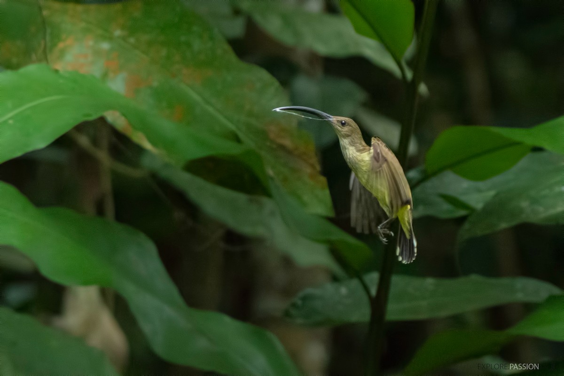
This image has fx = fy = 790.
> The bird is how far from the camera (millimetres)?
459mm or so.
